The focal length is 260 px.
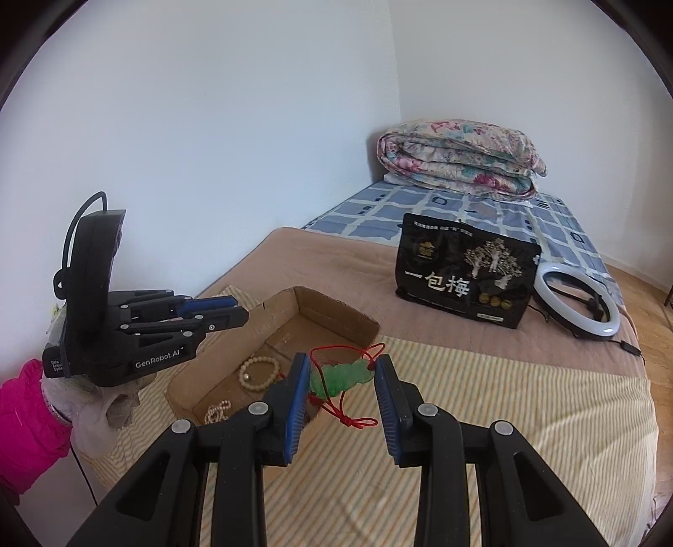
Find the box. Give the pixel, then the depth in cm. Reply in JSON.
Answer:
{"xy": [337, 314], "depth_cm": 37.6}

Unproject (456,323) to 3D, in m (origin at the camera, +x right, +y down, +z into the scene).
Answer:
(0.197, 0.052, 0.395)

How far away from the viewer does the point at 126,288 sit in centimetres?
37.2

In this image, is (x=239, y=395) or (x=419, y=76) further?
(x=419, y=76)

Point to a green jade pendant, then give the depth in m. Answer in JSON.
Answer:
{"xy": [343, 377], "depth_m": 0.120}

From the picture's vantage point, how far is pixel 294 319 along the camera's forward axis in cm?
42.2

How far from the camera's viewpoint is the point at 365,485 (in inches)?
8.64

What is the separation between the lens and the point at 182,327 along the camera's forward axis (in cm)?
16.2

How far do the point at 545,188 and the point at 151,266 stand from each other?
1.786 m

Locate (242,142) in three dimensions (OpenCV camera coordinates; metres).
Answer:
(-0.226, -0.355, 0.512)

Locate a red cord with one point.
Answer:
(345, 420)

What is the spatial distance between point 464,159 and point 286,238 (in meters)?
0.800

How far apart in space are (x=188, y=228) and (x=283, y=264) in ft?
0.756

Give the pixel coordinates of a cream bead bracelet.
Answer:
(259, 373)

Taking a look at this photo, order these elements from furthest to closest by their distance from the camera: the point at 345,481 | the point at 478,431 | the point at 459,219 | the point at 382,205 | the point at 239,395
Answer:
the point at 382,205, the point at 459,219, the point at 239,395, the point at 345,481, the point at 478,431

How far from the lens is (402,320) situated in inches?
16.27

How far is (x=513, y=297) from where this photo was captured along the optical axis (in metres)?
0.338

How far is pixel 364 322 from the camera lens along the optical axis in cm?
34.3

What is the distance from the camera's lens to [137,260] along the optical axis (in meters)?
0.383

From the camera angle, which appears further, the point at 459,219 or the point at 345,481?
the point at 459,219

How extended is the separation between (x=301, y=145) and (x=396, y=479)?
81.0cm
